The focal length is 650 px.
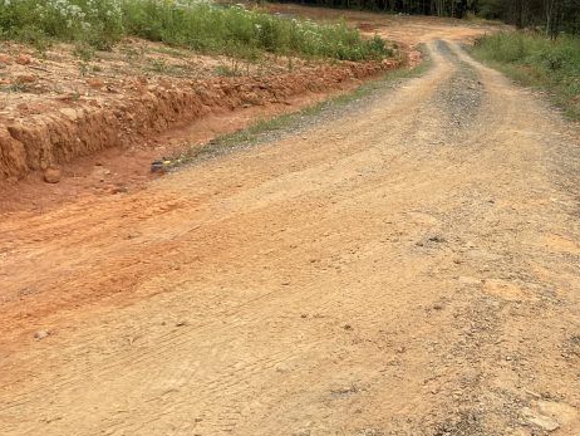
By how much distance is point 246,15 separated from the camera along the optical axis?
51.7ft

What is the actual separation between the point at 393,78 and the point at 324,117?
24.4ft

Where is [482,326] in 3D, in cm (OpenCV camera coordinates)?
(104, 59, 349)

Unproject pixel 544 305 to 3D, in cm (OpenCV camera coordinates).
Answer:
(148, 52, 368)

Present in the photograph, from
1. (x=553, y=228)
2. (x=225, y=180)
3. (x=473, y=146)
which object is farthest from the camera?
(x=473, y=146)

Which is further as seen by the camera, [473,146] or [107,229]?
[473,146]

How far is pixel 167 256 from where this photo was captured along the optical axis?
186 inches

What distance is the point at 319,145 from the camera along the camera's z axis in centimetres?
795

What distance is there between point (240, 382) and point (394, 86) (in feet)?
40.5

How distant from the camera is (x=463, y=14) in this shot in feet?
174

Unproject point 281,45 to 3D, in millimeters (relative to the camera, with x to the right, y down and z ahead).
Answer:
(-165, -4031, 15321)

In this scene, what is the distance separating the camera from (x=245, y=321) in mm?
3769

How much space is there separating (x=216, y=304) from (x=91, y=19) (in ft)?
28.8

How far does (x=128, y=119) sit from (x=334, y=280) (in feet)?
15.0

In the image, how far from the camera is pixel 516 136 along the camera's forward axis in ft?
28.5

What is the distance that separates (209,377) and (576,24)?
39523 millimetres

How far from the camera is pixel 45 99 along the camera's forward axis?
7.37 meters

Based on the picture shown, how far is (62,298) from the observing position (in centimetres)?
418

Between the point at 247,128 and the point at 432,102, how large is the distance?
14.1 ft

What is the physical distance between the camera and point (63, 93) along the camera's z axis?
25.4ft

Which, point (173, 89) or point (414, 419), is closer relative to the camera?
point (414, 419)

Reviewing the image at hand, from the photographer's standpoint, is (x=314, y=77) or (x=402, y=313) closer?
(x=402, y=313)

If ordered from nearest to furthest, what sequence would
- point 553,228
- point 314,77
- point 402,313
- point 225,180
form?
point 402,313
point 553,228
point 225,180
point 314,77
